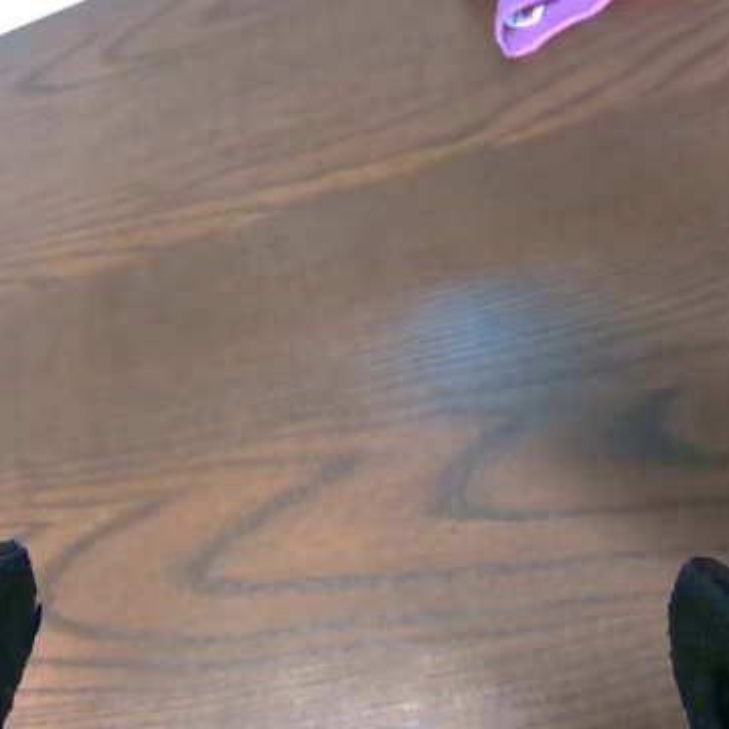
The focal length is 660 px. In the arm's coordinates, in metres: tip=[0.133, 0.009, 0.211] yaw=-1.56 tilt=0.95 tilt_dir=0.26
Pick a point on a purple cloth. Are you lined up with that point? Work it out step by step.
Purple cloth: at (519, 33)
Going straight down, the gripper lands at: (514, 668)
Offset right in the image ≈ 0.046 m
Offset up in the image ≈ 0.379 m
Image right, in the arm's axes = (cos(yaw), sin(yaw)) = (cos(-1.56), sin(-1.56)) = (0.011, -1.000)
Image up, in the arm's axes = (-sin(yaw), cos(yaw)) = (1.000, 0.011)
Move = offset right × image right + offset up × image up = 0.046 × (0.011, -1.000) + 0.379 × (1.000, 0.011) = (0.380, -0.042) m
Goal = tip + move = (0.133, 0.009) + (0.380, -0.042) = (0.513, -0.033) m
Length of the move = √(0.380² + (-0.042)²) = 0.382 m
Lined up (within 0.02 m)? 0.382 ≥ 0.02, so no
